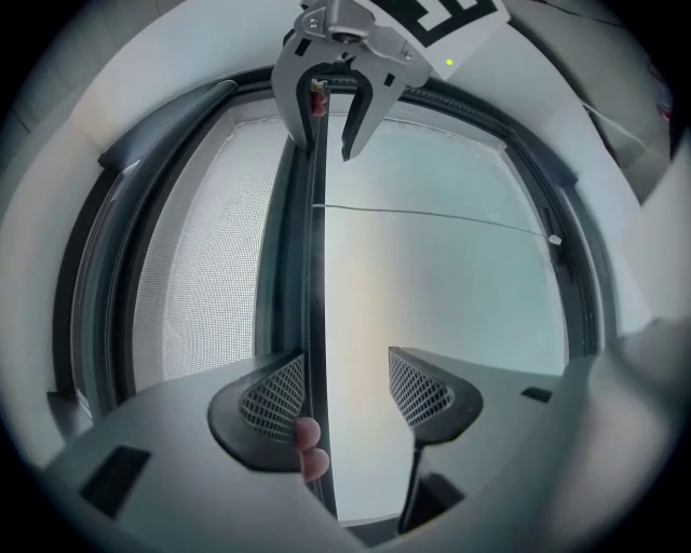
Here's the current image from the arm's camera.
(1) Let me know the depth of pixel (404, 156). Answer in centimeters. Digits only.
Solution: 26.2
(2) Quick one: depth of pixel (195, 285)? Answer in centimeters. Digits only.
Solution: 16.8
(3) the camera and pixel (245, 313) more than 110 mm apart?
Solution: yep
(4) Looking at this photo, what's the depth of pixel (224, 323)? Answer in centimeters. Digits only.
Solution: 16.0
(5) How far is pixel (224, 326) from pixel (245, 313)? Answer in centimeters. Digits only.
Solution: 3.3
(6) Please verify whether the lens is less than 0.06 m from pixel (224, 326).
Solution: nope
